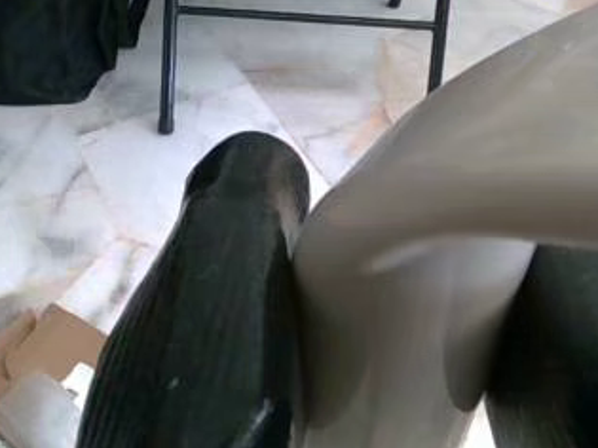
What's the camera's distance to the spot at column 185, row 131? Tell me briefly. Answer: Maybe 112.6cm.
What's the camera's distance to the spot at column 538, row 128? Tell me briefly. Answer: Maybe 7.1cm.
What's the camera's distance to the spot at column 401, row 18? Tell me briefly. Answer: Maybe 139.8cm.
